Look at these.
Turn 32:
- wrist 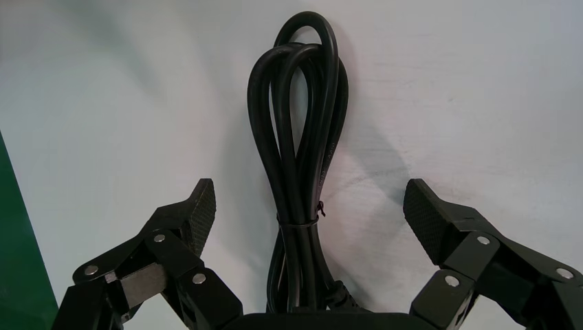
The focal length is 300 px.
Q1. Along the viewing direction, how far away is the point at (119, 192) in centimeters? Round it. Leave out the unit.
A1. 23

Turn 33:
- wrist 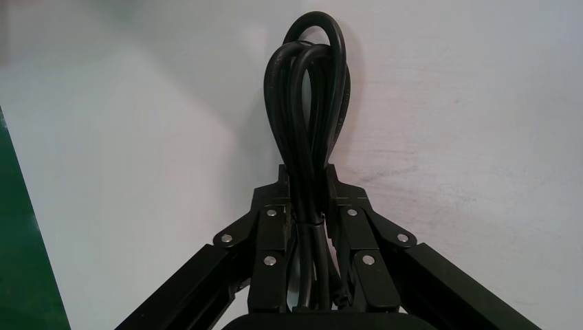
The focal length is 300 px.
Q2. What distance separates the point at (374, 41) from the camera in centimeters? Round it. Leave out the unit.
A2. 14

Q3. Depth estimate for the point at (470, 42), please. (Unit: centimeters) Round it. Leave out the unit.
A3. 13

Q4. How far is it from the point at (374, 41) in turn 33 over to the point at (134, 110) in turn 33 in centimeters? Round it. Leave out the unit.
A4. 16

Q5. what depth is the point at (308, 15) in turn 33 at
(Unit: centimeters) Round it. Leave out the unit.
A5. 14

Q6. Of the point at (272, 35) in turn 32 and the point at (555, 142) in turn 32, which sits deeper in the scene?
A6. point at (272, 35) in turn 32

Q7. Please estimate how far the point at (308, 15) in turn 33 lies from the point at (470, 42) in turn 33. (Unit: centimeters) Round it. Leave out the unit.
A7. 7

